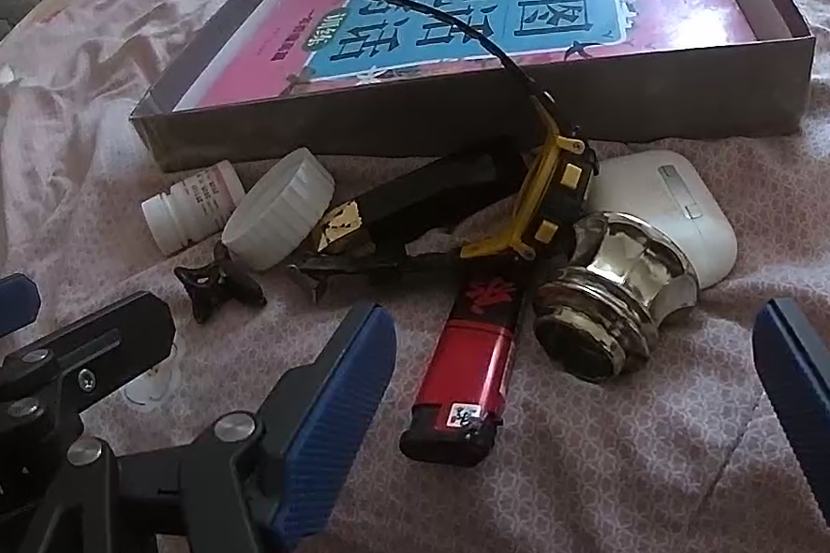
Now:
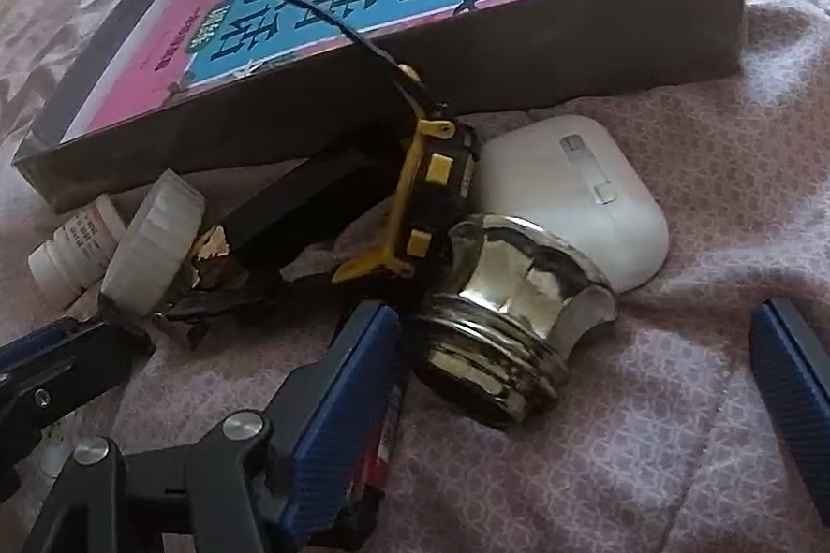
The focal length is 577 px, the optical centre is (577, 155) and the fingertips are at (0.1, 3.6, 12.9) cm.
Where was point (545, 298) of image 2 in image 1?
[653, 276]
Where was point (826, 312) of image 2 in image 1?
out of view
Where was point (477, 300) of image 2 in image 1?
[600, 273]
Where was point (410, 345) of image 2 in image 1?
[535, 308]
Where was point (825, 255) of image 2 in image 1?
out of view
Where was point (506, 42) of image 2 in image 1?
[614, 88]
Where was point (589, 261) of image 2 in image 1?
[684, 256]
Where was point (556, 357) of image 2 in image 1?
[652, 325]
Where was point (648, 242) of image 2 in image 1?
[723, 252]
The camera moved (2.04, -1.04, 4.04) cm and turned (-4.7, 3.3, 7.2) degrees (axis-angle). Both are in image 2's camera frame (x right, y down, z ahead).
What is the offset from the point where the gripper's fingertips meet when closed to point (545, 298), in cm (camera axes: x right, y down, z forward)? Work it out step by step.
Same point in image 1: (653, 276)
Lens distortion: small
With the camera's turn undone = (653, 276) rotated by (4.7, -3.3, -7.2) degrees = (630, 219)
Disparity in x = 630 - 545 = 85 px
Pixels from centre = 630 - 577 = 53 px
Depth = (focal length × move right - pixels from centre × move ahead) / disparity = (577 × 2.04 - 53 × 4.04) / 85 = (1177.08 - 214.12) / 85 = 962.96 / 85 = 11.3 cm
Right of the camera = (x - centre x) × depth / focal length = (545 - 577) × 11.3 / 577 = -0.6 cm
Down from the camera = (y - centre y) × depth / focal length = (298 - 155) × 11.3 / 577 = 2.8 cm
Offset = (right, down, depth) - fingertips = (-0.6, 2.8, 11.3) - (0.1, 3.6, 12.9) = (-0.7, -0.8, -1.6) cm
Between the fingers? maybe
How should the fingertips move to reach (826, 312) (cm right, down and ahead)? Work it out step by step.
Same point in image 1: out of view, so can't triangulate
Estimated depth ≈ 11.3 cm
Right of the camera ≈ 5.4 cm
Down from the camera ≈ 3.4 cm
Offset = (right, down, depth) - fingertips = (5.4, 3.4, 11.3) - (0.1, 3.6, 12.9) = (5.3, -0.2, -1.6) cm
Between the fingers? no
